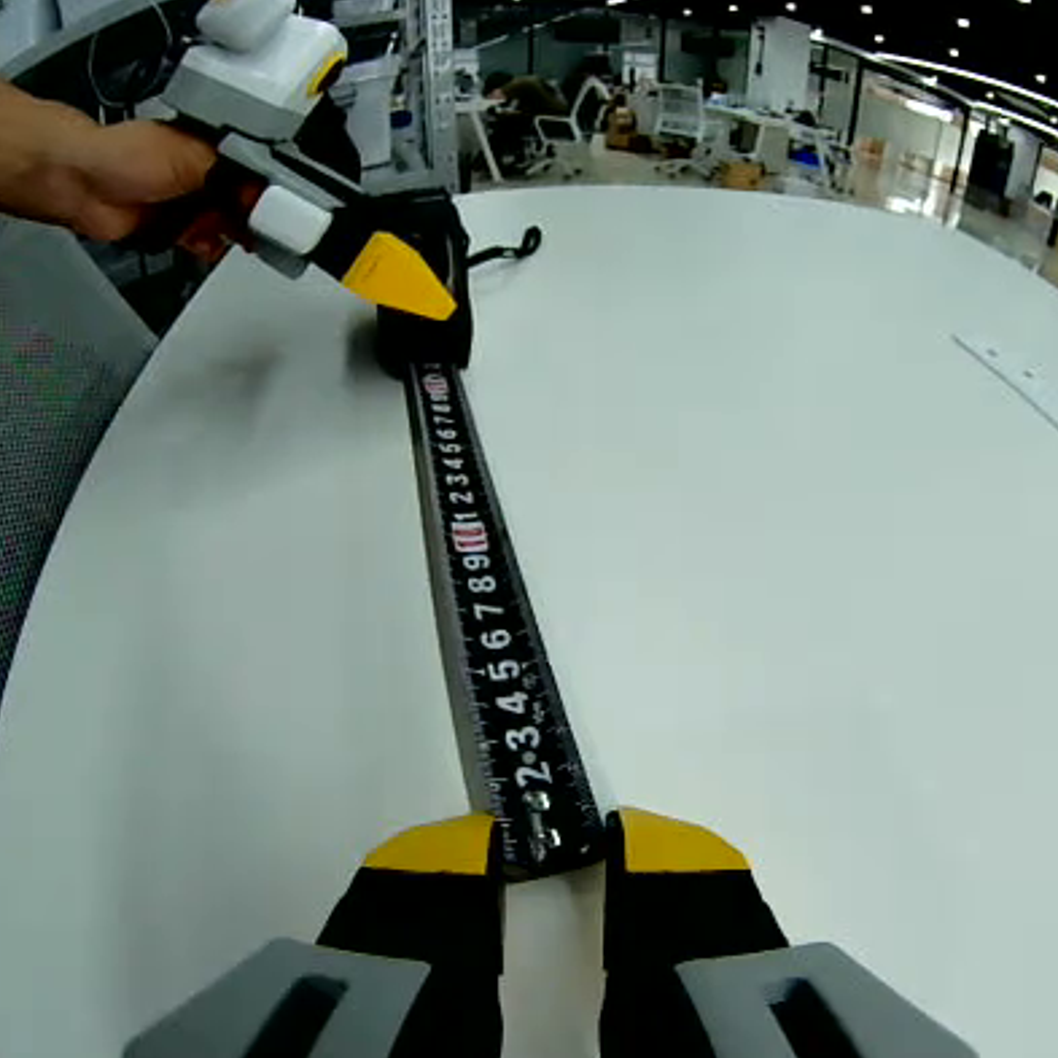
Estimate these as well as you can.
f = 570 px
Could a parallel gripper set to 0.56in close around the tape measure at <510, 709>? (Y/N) N.
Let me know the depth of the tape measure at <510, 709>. 133mm.
